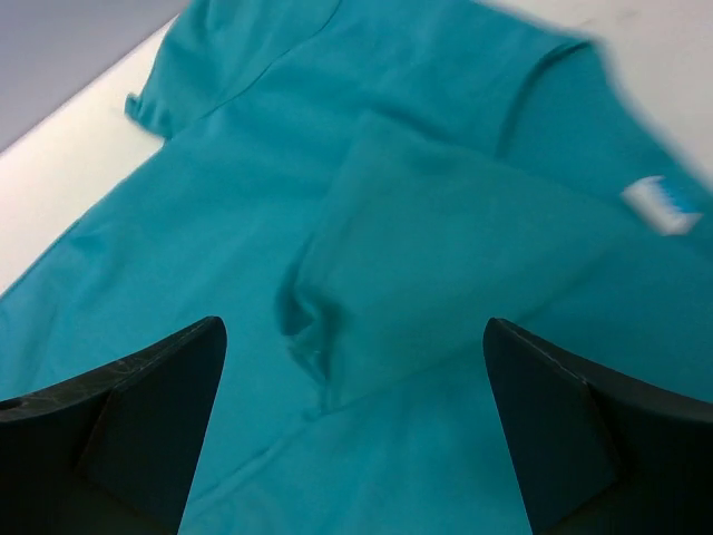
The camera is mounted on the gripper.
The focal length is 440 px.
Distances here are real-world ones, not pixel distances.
**Question:** How far from the point at column 382, row 198 is the point at column 213, row 495?
**Answer:** ~196 millimetres

**Question:** What is the true 3D distance from the point at column 335, row 84 to the point at column 343, row 241?
**Answer:** ~95 millimetres

**Question:** Distance between the small white label located at column 660, row 204 and the point at column 128, row 451 please
**Answer:** ~218 millimetres

